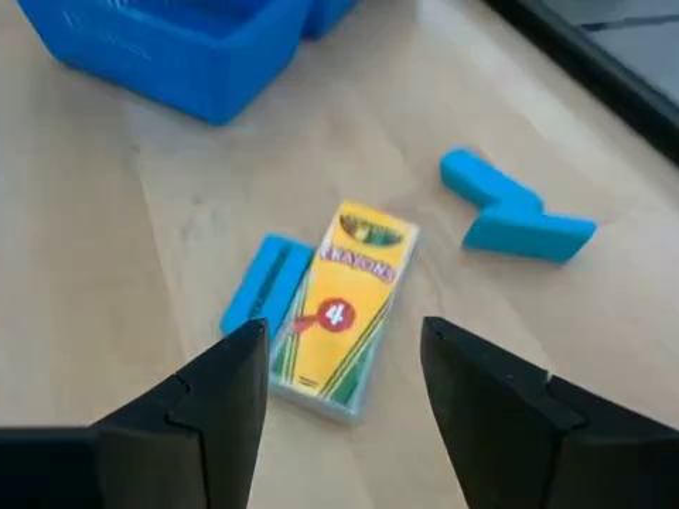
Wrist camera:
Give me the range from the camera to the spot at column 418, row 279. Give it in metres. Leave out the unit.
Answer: 0.210
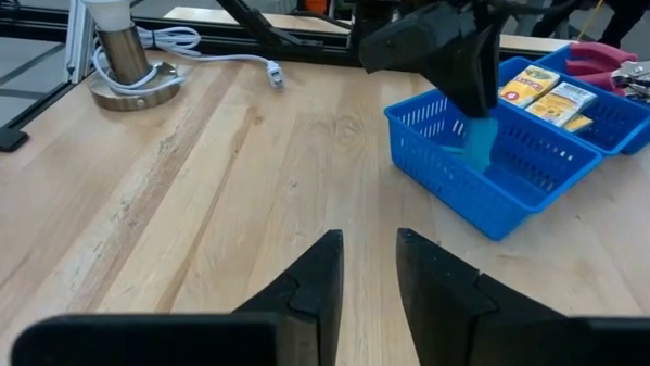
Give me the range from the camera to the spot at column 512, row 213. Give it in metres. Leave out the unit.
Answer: 0.249
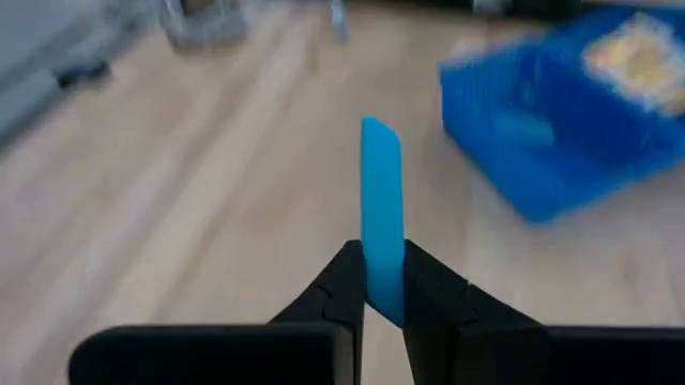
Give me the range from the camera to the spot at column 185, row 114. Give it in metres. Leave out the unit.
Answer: 0.346
